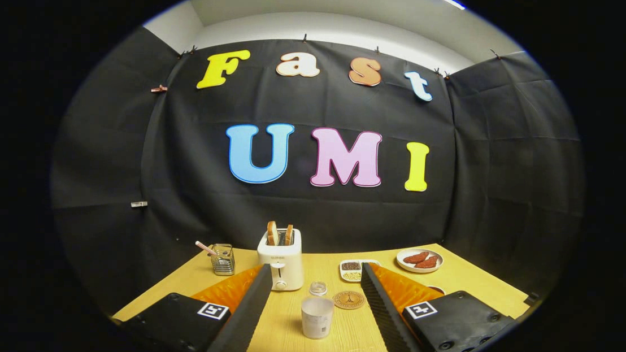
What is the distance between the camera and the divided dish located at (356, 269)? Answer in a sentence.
Its depth is about 55.4 centimeters.
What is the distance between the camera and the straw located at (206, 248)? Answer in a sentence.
Its depth is about 45.1 centimeters.
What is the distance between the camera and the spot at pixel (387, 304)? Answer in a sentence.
Its depth is about 7.0 centimeters.
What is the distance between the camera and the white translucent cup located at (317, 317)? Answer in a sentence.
Its depth is about 22.3 centimeters.
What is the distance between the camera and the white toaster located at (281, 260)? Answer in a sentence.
Its depth is about 41.9 centimeters.
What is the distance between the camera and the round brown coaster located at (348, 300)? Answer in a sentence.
Its depth is about 38.7 centimeters.
